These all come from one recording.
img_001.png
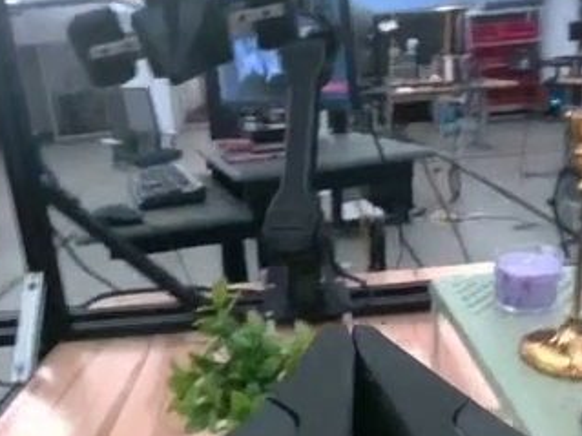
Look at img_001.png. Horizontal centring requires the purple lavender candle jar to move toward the left.
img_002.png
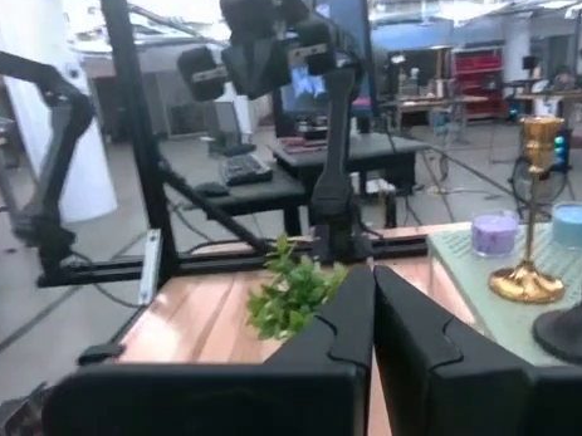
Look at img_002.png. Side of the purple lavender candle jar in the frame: right.
